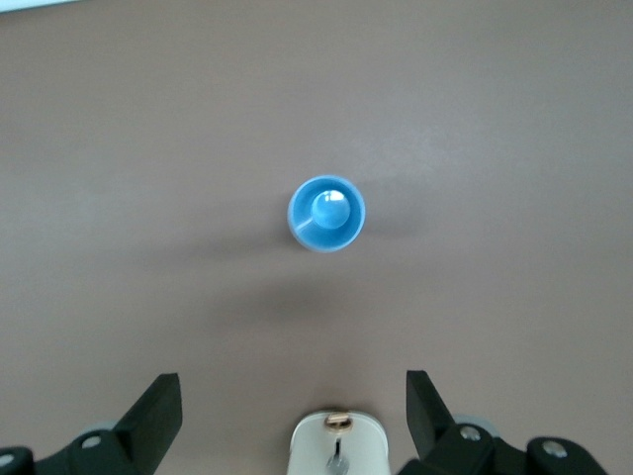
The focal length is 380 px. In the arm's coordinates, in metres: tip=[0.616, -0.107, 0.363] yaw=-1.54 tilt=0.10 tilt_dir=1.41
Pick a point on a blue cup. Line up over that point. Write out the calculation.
Blue cup: at (326, 208)
Going straight down, the gripper lands at: (335, 255)
Offset right in the image ~ -0.009 m
Offset up in the image ~ 0.066 m
Image right, in the arm's axes = (cos(yaw), sin(yaw)) = (cos(-1.54), sin(-1.54)) = (0.031, -1.000)
Image up, in the arm's axes = (-sin(yaw), cos(yaw)) = (1.000, 0.031)
Move = offset right * image right + offset up * image up = -0.009 * (0.031, -1.000) + 0.066 * (1.000, 0.031) = (0.066, 0.011) m
Target = tip + move = (0.616, -0.107) + (0.066, 0.011) = (0.682, -0.096) m
Length of the move = sqrt(0.066**2 + 0.011**2) = 0.067 m
Already lined up (within 0.02 m)? 0.067 >= 0.02, so no
